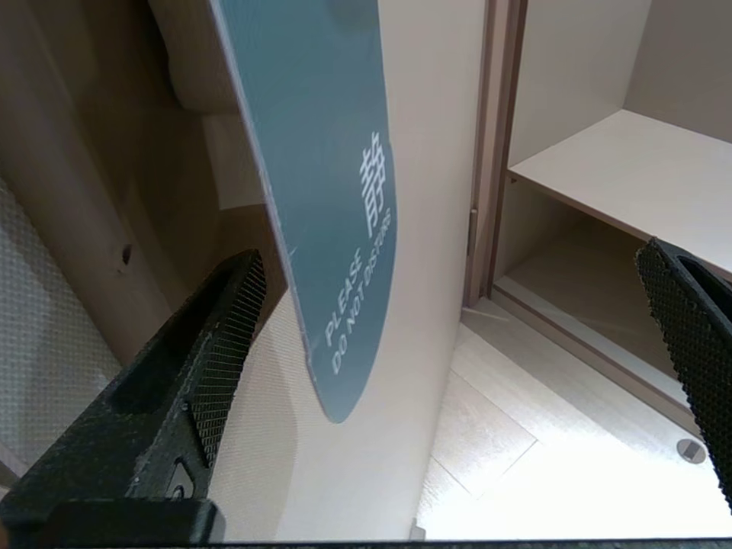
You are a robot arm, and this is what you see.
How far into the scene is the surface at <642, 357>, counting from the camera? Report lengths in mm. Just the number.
1098

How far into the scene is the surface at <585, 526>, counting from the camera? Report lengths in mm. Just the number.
903

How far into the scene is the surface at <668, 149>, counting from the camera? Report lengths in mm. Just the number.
1081

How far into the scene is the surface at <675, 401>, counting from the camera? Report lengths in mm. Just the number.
1017

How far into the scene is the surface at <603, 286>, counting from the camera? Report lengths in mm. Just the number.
1255

